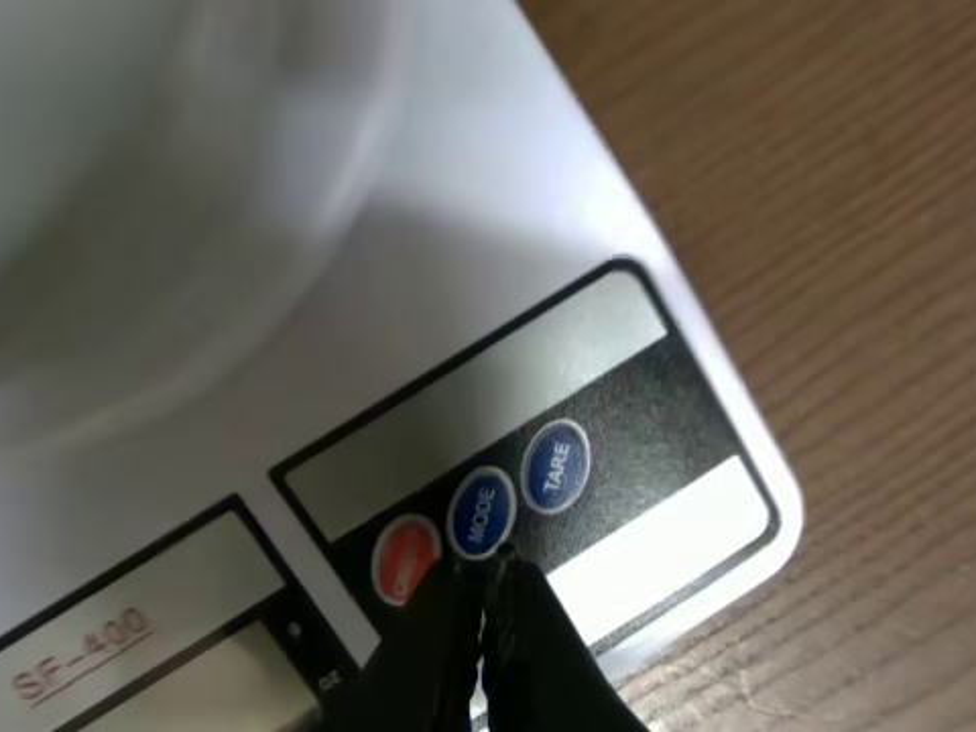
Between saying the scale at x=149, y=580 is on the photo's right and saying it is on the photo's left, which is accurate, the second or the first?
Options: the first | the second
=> the second
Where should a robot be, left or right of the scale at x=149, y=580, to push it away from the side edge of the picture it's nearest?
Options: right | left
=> left
